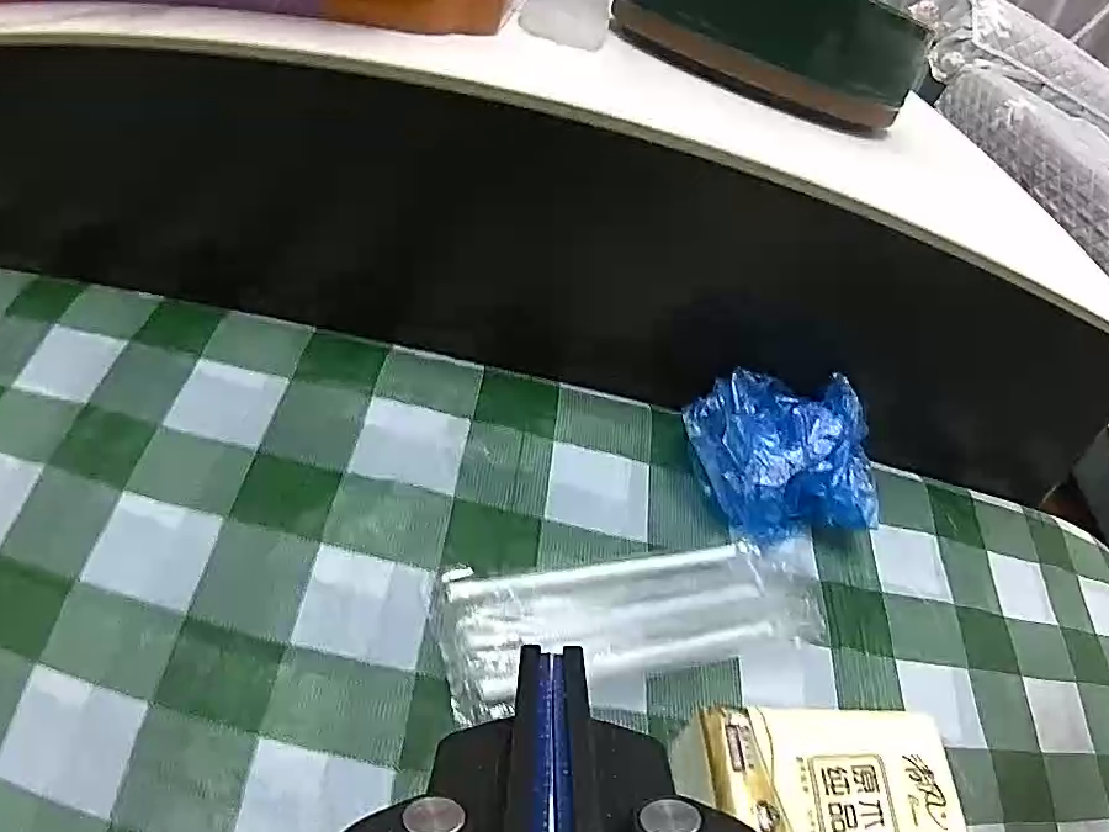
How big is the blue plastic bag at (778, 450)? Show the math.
Real span ~ 5.4 cm
Edges: (768, 375), (791, 533)
Span in pixels = sqrt((791 - 768)**2 + (533 - 375)**2) = 160 px
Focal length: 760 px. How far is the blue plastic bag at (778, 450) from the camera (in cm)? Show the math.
Distance = focal length * real span / span in pixels = 760 * 5.4 / 160 = 25.6 cm
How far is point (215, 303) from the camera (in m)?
0.25
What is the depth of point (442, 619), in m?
0.19
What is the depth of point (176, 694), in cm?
15.6
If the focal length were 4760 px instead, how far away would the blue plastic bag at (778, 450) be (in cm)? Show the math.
Distance = focal length * real span / span in pixels = 4760 * 5.4 / 160 = 160.7 cm
